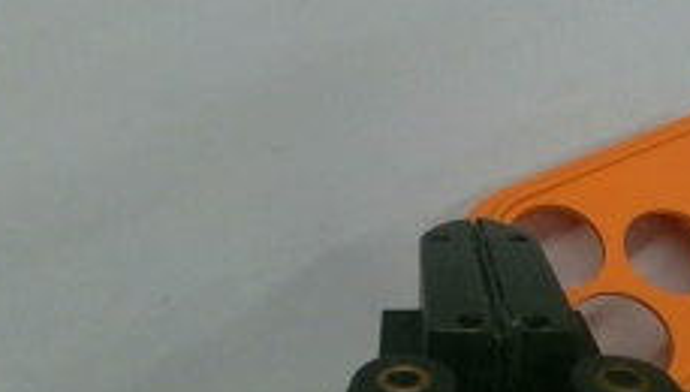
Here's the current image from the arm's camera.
line length the surface at (661,357) to the surface at (40,191): 12.1 centimetres
the surface at (661,357) distance to camera: 9.2 centimetres
viewer distance to the surface at (40,191): 13.9 centimetres
farther from lens, the surface at (649,146) or the surface at (625,13): The surface at (625,13)
the surface at (634,339) distance from viewpoint: 9.5 centimetres
